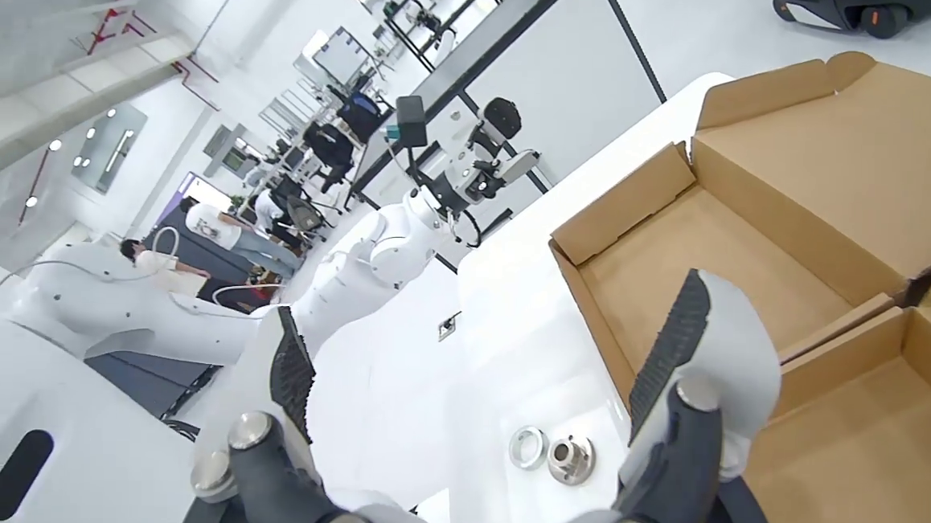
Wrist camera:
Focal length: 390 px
width across the flanged hub - 5.1 cm
